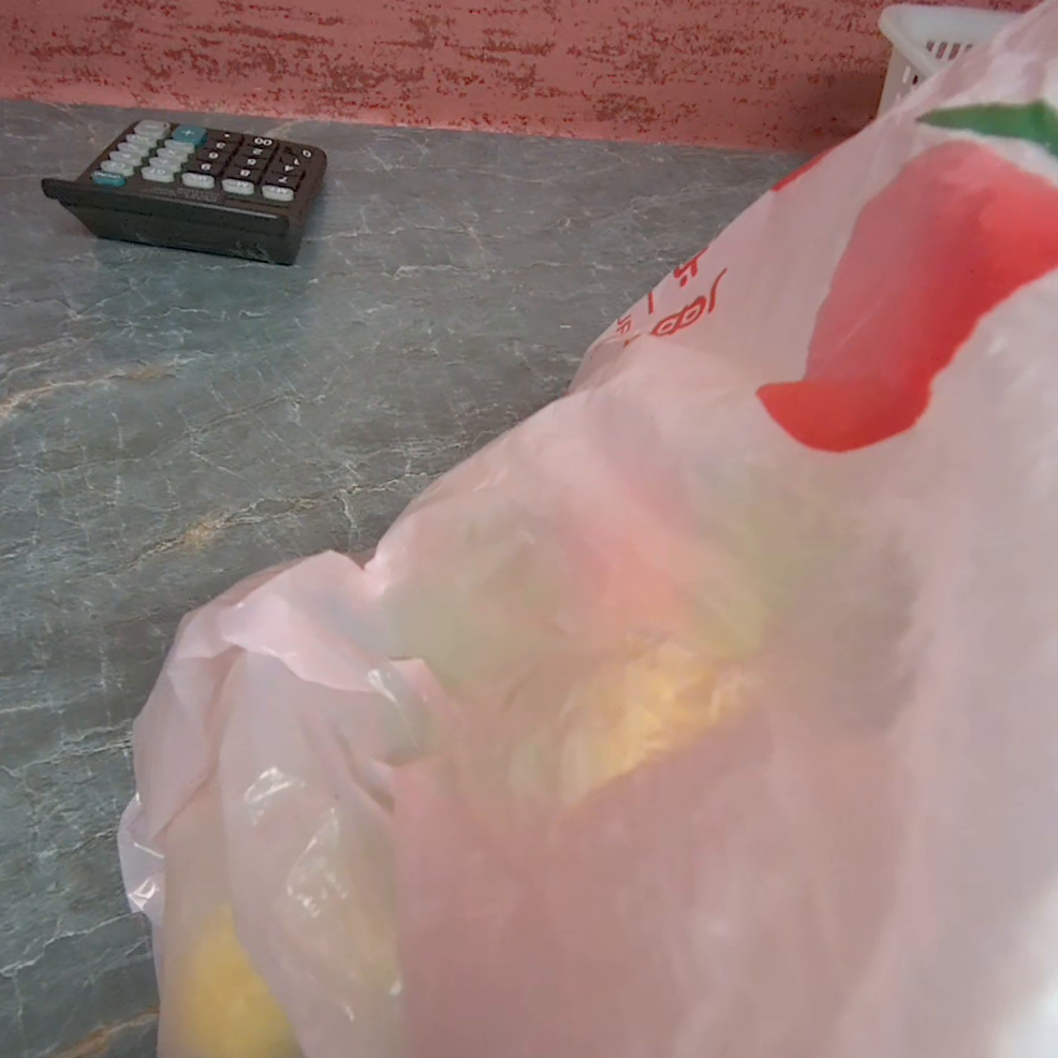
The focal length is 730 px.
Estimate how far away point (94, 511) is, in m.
0.305
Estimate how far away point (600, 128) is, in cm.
56.9
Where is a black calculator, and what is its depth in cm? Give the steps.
Location: (185, 185)
Opposite edges: (83, 171), (311, 204)
Size in pixels = √((311 − 83)² + (204 − 171)²) = 230 px
Physical size ≈ 11.8 cm
Distance = focal length × physical size ÷ size in pixels = 730 × 11.8 ÷ 230 = 37.5 cm
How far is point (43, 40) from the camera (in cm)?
46.8
